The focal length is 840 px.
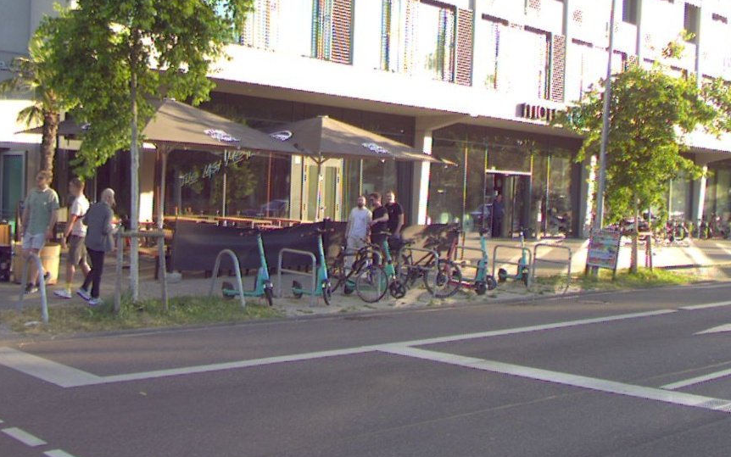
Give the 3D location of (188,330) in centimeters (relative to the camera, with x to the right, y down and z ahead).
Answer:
(-228, 126, 1065)

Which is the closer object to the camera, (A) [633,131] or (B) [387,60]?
(A) [633,131]

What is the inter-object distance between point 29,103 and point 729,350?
10949mm

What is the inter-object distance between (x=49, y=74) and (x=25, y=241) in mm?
2802

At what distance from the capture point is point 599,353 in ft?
32.9

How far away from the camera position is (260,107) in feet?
80.0

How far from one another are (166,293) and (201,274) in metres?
3.11

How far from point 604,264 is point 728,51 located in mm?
26135

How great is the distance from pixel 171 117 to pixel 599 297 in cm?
904

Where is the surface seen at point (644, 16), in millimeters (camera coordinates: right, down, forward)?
(11164, -8363, 36860)

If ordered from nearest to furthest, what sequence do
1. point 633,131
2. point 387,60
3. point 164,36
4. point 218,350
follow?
point 218,350
point 164,36
point 633,131
point 387,60

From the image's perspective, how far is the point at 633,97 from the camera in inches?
819

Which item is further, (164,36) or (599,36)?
(599,36)

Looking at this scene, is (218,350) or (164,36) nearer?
(218,350)

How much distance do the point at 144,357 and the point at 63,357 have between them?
2.78 ft

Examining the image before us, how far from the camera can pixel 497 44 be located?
1187 inches

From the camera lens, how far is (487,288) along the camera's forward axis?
1703 centimetres

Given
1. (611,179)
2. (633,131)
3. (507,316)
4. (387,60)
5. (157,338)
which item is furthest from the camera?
(387,60)

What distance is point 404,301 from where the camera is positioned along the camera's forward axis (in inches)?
579

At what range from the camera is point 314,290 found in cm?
1379

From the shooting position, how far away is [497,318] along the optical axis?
13164 mm

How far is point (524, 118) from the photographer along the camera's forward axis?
3141 centimetres

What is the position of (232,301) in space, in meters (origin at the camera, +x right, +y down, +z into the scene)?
(-2.07, 1.09, 12.92)
